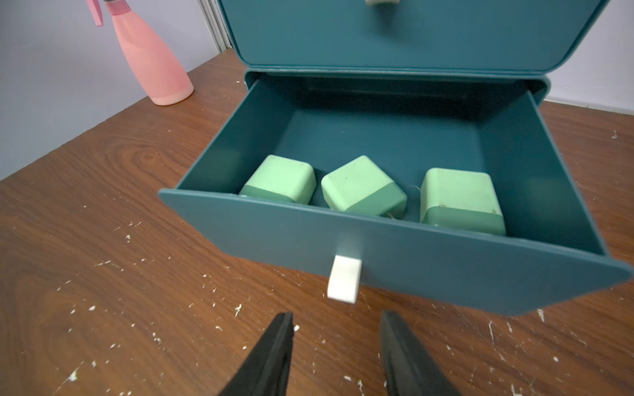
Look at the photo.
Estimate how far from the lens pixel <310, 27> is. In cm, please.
The depth is 12.5 cm.

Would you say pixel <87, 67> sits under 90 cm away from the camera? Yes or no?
yes

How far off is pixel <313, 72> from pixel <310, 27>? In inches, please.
About 0.9 in, straight-line.

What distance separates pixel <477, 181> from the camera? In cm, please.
Somewhere near 14.0 cm.

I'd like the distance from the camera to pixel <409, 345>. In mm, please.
Close to 72 mm.

